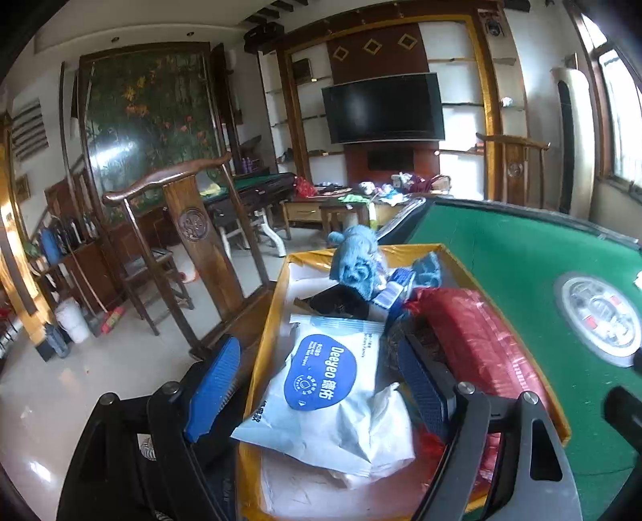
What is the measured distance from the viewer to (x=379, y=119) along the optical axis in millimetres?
2077

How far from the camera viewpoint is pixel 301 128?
2663 mm

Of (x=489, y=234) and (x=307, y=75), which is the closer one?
(x=489, y=234)

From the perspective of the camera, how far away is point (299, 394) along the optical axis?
0.152m

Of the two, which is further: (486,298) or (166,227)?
(166,227)

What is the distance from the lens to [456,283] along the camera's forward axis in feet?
0.936

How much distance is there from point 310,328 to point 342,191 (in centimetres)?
264.2

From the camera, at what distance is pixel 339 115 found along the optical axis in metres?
2.277

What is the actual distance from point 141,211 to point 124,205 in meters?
2.250

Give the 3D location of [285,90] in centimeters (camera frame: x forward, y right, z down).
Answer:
(240.6, -39.7, -219.7)

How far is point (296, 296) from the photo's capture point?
32.1 centimetres

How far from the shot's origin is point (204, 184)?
5.034 ft

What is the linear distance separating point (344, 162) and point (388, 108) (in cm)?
87.2

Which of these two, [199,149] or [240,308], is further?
[199,149]

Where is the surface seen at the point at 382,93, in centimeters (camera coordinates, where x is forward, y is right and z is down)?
(190.0, 63.3, -173.7)

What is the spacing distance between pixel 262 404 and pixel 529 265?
455 mm

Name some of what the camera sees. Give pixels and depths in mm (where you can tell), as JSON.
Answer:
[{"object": "round control panel", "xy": [598, 316]}, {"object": "TV", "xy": [383, 106], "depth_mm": 1976}, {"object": "red tissue pack", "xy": [477, 340], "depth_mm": 140}, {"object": "wooden chair", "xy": [188, 240], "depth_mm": 635}, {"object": "yellow box", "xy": [281, 288], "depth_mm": 288}]

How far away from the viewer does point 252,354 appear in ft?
0.835
